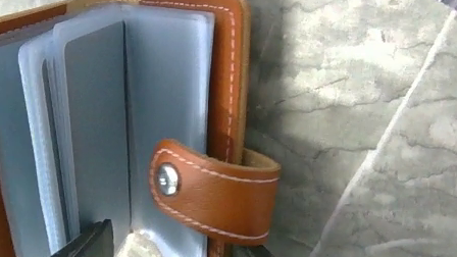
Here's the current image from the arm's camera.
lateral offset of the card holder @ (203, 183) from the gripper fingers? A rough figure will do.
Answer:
1 centimetre right
